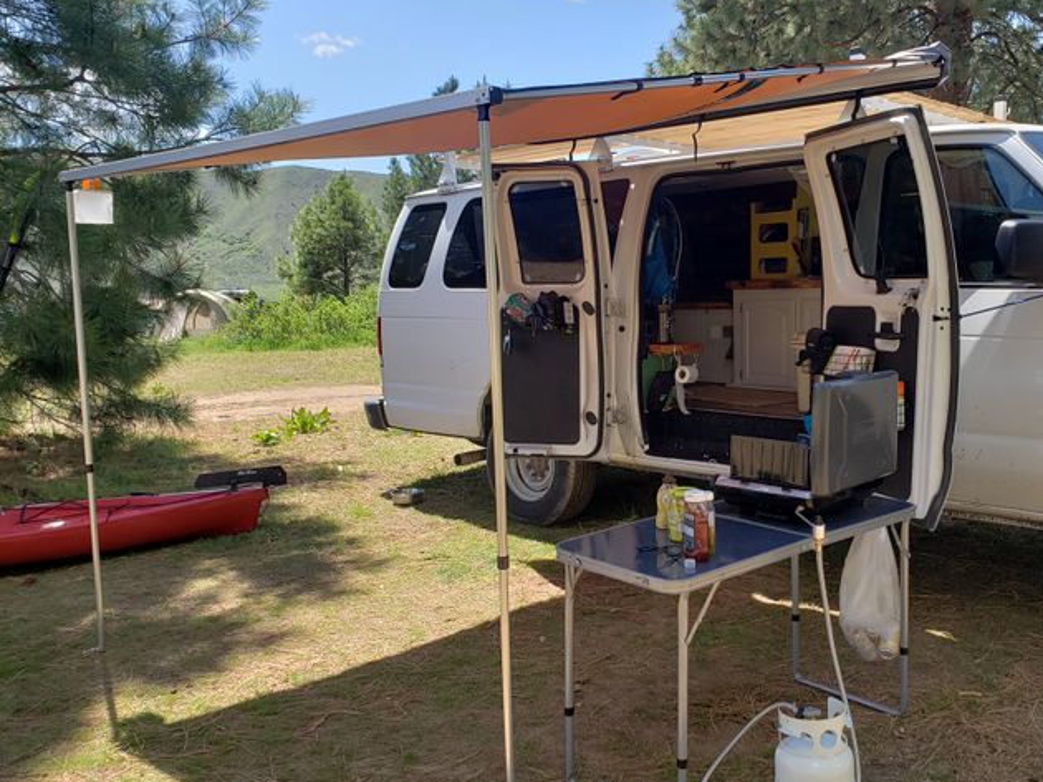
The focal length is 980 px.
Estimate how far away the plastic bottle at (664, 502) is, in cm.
312.7
